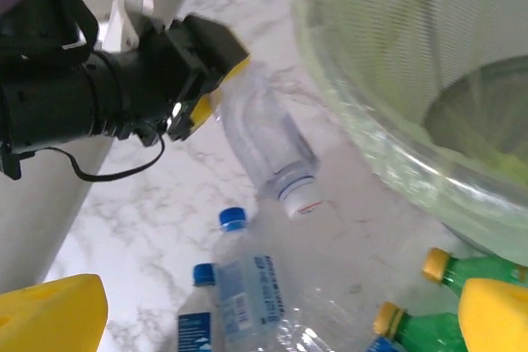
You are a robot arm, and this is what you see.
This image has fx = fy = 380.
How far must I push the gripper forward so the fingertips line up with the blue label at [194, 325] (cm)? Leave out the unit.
20.7

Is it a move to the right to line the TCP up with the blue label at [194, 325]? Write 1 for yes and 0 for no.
0

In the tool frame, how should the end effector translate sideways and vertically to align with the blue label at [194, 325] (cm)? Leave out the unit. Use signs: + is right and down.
(-9.1, 25.5)

